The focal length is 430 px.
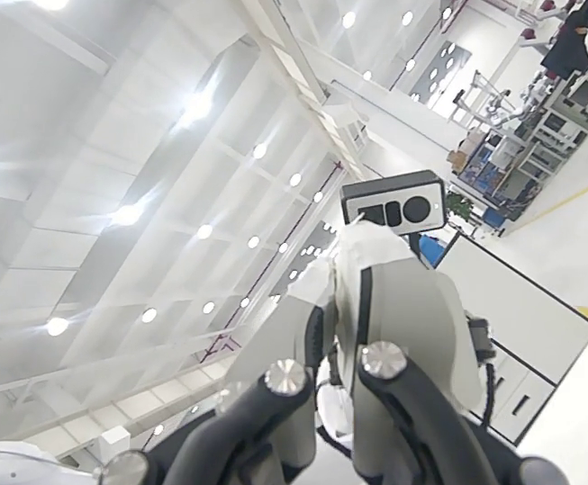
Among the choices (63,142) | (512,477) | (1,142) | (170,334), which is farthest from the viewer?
(170,334)

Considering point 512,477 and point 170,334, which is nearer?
point 512,477

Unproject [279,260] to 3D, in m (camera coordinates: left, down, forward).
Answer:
(0.216, 0.336, 7.243)

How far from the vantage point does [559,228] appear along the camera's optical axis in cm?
431.0

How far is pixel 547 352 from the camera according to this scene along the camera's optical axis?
226.4cm

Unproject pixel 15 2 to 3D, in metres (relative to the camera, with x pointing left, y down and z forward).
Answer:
(1.702, -1.470, 2.631)

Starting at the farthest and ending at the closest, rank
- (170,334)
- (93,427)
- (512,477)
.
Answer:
(170,334) → (93,427) → (512,477)

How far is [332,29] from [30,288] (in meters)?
4.432

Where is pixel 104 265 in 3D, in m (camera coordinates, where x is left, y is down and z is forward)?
(1.999, 0.266, 4.598)

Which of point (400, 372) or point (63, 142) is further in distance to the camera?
point (63, 142)

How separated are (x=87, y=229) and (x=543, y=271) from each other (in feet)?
14.203

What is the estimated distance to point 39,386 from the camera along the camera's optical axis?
477.8 cm

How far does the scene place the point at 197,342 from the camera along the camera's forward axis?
6.953m

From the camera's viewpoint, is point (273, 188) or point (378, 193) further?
point (273, 188)

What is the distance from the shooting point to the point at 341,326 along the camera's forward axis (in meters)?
0.119

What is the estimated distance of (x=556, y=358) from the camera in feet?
7.390

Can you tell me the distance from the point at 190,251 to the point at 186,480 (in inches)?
232.38

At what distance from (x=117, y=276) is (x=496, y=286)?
386.6cm

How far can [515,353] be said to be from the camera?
7.529 feet

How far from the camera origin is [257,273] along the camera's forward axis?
284.69 inches

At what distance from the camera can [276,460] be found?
84 mm

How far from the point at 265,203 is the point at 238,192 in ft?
2.236

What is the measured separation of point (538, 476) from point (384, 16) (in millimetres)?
7097
